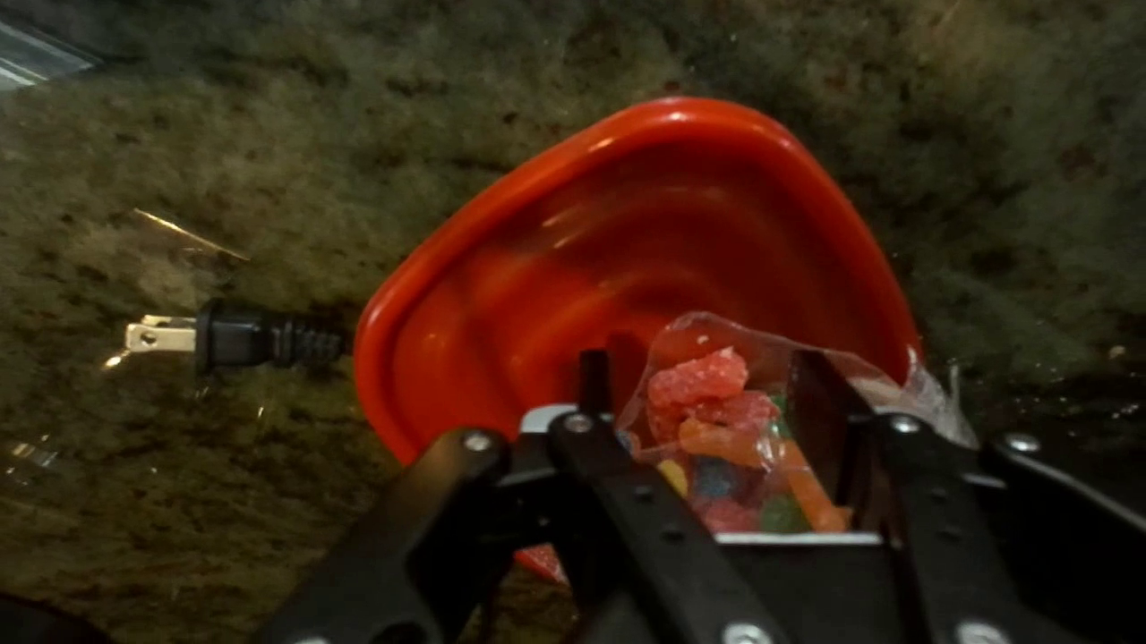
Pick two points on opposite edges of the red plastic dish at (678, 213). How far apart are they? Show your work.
True span: about 13.8 cm
Edges: (365, 310), (864, 226)
Span in pixels = sqrt((864 - 365)^2 + (310 - 226)^2) = 506 px
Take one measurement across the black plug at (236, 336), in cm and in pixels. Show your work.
True span: about 1.9 cm
Edges: (233, 303), (239, 366)
Span in pixels = sqrt((239 - 233)^2 + (366 - 303)^2) = 63 px
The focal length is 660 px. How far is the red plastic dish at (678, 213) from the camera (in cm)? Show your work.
Depth = focal length * true span / span in pixels = 660 * 13.8 / 506 = 18.0 cm
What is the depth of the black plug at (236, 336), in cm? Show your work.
Depth = focal length * true span / span in pixels = 660 * 1.9 / 63 = 19.9 cm
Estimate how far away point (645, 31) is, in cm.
16.2
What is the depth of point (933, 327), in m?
0.204
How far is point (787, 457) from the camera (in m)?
0.203
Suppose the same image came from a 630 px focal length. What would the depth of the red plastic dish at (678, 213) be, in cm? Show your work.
Depth = focal length * true span / span in pixels = 630 * 13.8 / 506 = 17.2 cm
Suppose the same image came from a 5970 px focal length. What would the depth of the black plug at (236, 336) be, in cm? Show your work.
Depth = focal length * true span / span in pixels = 5970 * 1.9 / 63 = 180.0 cm
